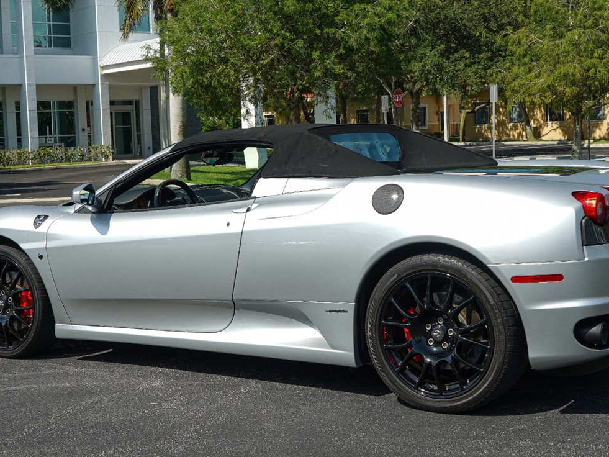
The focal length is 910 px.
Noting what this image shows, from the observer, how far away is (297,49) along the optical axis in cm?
2295

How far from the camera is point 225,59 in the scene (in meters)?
23.7

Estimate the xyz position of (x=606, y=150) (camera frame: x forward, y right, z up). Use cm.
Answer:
(3922, 1313, 338)

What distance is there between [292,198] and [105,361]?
6.00 ft

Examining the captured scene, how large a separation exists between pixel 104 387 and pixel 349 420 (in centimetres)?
153

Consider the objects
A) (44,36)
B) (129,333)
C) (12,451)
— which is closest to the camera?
(12,451)

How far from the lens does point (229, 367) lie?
17.9ft

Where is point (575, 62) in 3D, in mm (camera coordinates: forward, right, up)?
(24249, 7281, 4457)

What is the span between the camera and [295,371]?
532 centimetres

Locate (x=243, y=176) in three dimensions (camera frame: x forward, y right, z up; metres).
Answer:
(6.47, -0.44, 0.37)

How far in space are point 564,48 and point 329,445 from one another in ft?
72.9

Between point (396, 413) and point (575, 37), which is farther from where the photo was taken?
point (575, 37)

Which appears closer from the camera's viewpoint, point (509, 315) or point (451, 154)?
point (509, 315)

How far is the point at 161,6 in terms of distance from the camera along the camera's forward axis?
27.1 meters

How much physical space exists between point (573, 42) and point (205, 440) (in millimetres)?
22569

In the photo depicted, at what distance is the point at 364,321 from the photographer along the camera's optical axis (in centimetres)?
456

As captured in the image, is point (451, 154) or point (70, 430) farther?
point (451, 154)

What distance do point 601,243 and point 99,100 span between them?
43.4 meters

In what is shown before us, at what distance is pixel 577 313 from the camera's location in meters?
4.00

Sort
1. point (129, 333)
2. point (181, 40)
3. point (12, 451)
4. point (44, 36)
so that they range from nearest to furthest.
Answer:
1. point (12, 451)
2. point (129, 333)
3. point (181, 40)
4. point (44, 36)

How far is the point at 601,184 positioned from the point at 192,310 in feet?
7.47

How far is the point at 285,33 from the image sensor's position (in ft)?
73.6

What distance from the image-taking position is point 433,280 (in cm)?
432
